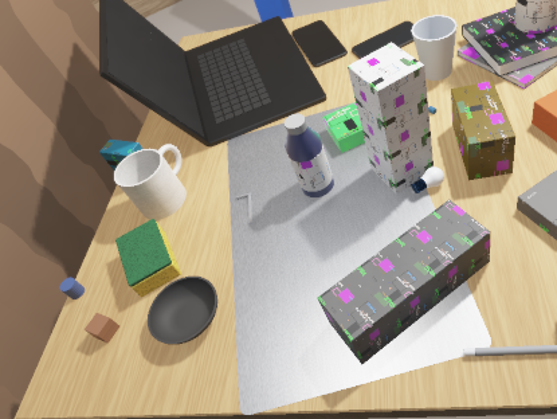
Query: What's the z-distance of the laptop located at (207,74) from the camera?
Result: 104.8 centimeters.
Query: Tell me the distance between the spot at pixel (552,179) and the spot at pixel (270,337).
Result: 42.9 centimeters.
Query: Relative to the camera, is the spot at pixel (270,337) nearer than the spot at pixel (77,297)? Return a boolean.
Result: True
Query: Do you think the spot at pixel (497,36) or the spot at pixel (552,179) is closer to the camera?
Result: The spot at pixel (552,179).
Query: Based on this photo, what's the distance between the bulb located at (428,180) and the laptop located at (207,74)?
Result: 57.2 centimeters.
Query: Estimate the distance from the camera to the bulb located at (428,180).
Result: 68.5 centimeters.
Query: Report the point-to-point distance between the spot at pixel (160,53) and the sponge located at (146,258).
Result: 47.1 centimeters.
Query: Tell which is farther away: the spot at pixel (160,53) or the sponge located at (146,258).
Result: The spot at pixel (160,53).
